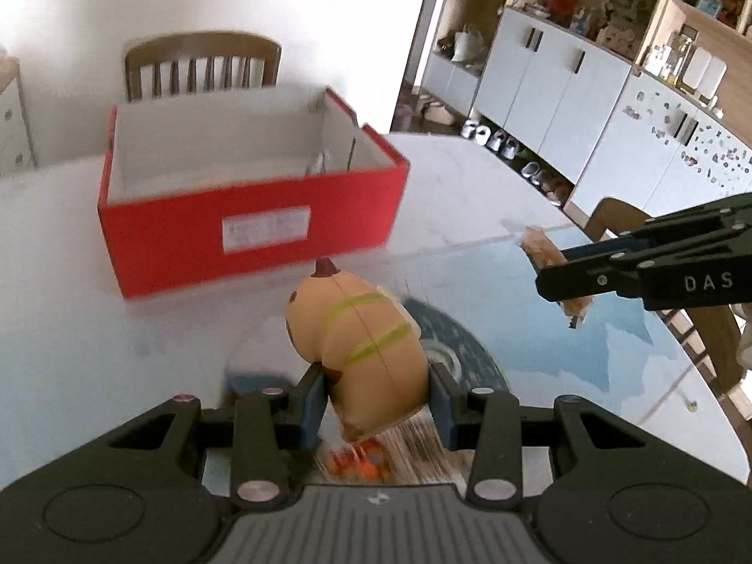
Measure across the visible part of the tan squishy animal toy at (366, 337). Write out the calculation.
Real size ≈ 3.9 cm
Opposite edges: (315, 365), (408, 314)
Size in pixels = sqrt((408 - 315)^2 + (365 - 314)^2) = 106 px
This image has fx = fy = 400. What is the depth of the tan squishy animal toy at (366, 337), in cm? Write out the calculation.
Depth = focal length * real size / size in pixels = 400 * 3.9 / 106 = 14.7 cm
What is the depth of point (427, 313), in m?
0.389
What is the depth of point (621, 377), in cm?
37.7
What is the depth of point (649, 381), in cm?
38.1
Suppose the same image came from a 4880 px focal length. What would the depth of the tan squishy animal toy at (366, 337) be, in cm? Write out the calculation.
Depth = focal length * real size / size in pixels = 4880 * 3.9 / 106 = 179.5 cm
